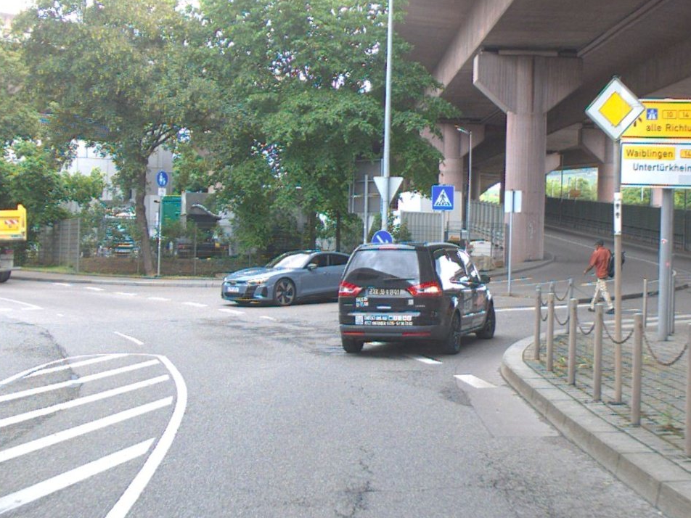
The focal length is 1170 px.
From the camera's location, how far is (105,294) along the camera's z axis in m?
37.2

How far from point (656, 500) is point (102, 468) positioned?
4158 mm

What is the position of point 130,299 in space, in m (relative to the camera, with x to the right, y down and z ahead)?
(-6.40, 1.14, 35.42)

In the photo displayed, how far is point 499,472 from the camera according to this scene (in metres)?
8.74

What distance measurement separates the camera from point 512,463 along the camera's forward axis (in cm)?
904

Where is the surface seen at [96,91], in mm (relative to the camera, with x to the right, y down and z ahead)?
(-9205, -5958, 44236)

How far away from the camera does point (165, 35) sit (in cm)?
4657

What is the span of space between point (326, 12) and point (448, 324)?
31646 mm

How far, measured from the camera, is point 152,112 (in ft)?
145

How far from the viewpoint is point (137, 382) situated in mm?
15112

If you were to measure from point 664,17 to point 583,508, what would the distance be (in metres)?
59.9

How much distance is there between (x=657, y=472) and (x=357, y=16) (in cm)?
3809

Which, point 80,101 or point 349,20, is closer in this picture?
point 80,101

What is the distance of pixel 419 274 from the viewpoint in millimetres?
18055

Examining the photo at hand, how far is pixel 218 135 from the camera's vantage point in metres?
45.5

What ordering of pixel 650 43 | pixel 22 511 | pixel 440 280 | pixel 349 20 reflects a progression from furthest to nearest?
pixel 650 43 > pixel 349 20 > pixel 440 280 > pixel 22 511

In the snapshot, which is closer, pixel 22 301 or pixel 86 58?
pixel 22 301

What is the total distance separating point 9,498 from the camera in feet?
26.0

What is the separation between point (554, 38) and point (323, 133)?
1546 cm

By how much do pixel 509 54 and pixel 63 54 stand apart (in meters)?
23.1

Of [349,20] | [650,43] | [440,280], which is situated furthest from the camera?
[650,43]

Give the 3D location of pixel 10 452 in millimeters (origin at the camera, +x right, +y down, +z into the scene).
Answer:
(-2747, 1518, 9822)

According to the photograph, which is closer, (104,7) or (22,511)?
(22,511)
